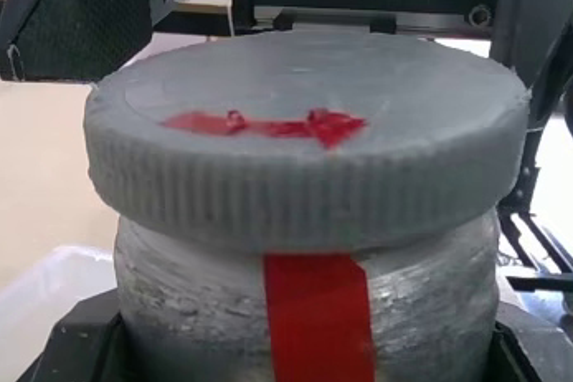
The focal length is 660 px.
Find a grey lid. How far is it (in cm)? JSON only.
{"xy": [433, 159], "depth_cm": 5.9}
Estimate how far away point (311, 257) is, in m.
0.061
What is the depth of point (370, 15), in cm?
15.3
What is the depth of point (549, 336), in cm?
7.5
